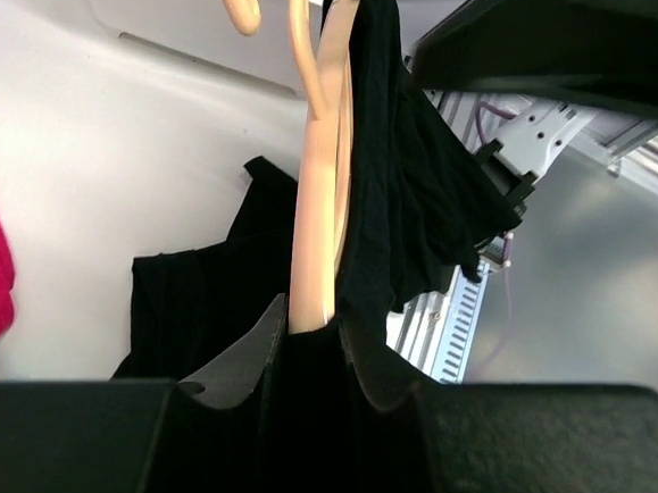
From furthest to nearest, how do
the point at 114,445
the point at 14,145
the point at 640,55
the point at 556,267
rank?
the point at 556,267, the point at 14,145, the point at 640,55, the point at 114,445

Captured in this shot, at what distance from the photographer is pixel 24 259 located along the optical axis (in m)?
0.420

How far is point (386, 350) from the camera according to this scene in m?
0.097

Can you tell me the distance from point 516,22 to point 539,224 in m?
0.599

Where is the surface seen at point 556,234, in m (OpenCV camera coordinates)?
(0.324, -0.017, 0.636)

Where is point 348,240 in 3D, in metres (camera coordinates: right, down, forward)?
(0.007, -0.002, 0.154)

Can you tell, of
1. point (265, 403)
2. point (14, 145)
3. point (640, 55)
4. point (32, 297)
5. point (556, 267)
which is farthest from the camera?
point (556, 267)

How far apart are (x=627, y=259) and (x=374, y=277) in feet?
2.118

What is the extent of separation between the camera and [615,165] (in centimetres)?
73.2

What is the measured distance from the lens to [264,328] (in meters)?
0.111

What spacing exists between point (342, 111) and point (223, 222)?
357 millimetres

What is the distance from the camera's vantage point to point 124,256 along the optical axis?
449mm

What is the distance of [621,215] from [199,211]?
2.067 feet

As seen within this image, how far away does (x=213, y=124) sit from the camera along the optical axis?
0.539 metres

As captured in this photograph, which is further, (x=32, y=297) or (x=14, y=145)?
(x=14, y=145)

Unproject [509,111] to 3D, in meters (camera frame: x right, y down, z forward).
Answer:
(0.269, -0.200, 0.663)

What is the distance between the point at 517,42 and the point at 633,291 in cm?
67.8

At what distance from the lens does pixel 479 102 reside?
0.685 meters

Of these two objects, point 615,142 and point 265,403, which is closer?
point 265,403

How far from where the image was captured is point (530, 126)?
43.0cm

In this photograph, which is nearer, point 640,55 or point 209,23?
point 640,55

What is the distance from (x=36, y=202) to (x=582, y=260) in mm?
688

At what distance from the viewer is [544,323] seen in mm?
572
